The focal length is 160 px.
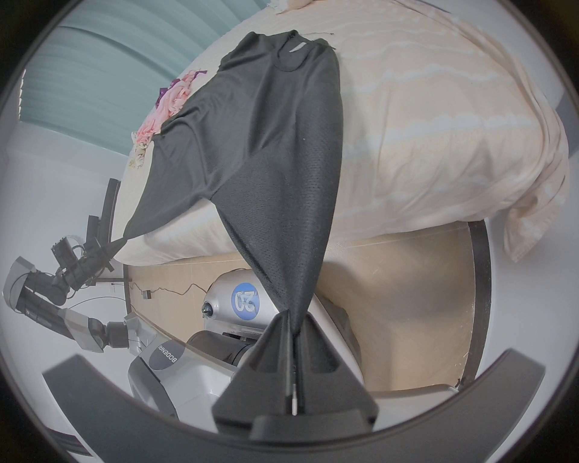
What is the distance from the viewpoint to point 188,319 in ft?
2.933

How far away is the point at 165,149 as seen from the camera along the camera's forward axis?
35.5cm

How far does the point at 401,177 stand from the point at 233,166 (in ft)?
0.624

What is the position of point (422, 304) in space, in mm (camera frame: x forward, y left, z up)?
(387, -437, -238)

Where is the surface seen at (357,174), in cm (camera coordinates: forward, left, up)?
(13.7, -6.5, 5.5)

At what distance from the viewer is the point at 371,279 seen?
18.59 inches

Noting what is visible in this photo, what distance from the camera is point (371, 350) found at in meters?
0.426

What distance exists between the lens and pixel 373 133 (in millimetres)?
120

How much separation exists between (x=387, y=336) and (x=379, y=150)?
579 millimetres

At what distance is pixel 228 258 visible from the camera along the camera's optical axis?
0.779 meters

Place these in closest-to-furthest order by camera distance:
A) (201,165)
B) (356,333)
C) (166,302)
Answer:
(201,165) → (356,333) → (166,302)

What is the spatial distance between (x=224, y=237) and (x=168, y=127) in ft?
1.517

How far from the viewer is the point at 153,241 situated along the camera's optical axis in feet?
1.100

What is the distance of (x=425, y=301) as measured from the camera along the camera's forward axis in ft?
1.257

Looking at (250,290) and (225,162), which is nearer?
(225,162)

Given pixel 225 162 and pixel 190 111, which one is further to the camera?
pixel 190 111

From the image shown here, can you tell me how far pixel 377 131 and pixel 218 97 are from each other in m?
0.319

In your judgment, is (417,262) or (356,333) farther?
(356,333)

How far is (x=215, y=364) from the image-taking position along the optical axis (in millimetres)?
167

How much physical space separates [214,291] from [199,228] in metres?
0.277

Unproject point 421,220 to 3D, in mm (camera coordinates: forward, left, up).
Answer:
(210, -219, 18)

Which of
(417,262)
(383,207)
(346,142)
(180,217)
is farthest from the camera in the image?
(417,262)

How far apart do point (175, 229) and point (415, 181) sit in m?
0.385
